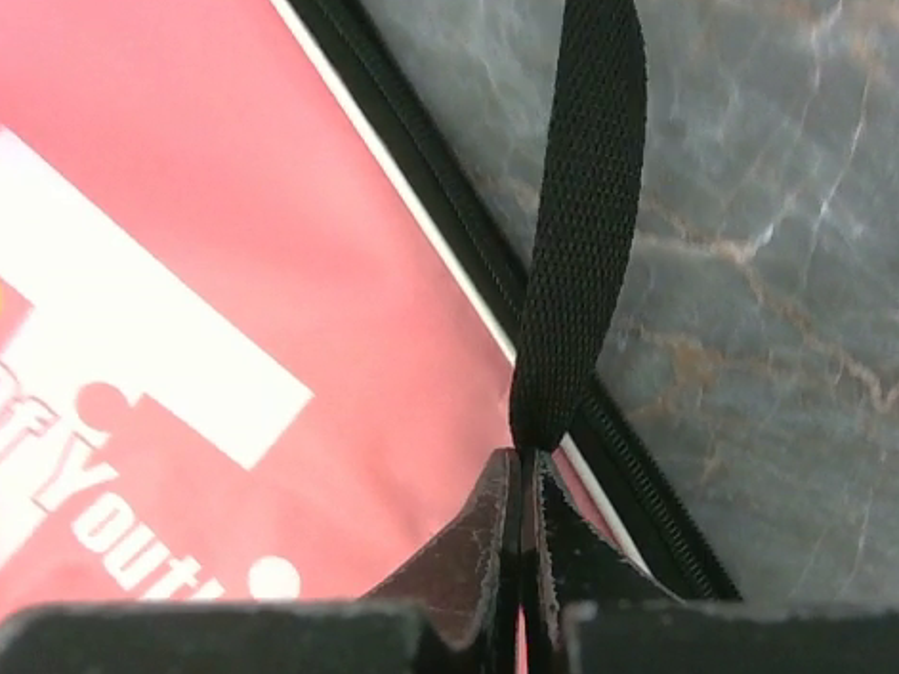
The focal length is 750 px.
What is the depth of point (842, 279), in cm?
17.1
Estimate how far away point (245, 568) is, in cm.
16.1
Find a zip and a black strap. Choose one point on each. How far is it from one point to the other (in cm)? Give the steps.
Zip: pixel (678, 554), depth ≈ 16.6 cm
Black strap: pixel (598, 121), depth ≈ 14.8 cm
Offset in the image plane ≈ 9.2 cm
Depth offset = 16.6 − 14.8 = 1.8 cm
Straight-line distance = √(offset in the image plane² + depth offset²) = √(9.2² + 1.8²) = 9.4 cm
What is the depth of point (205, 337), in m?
0.154
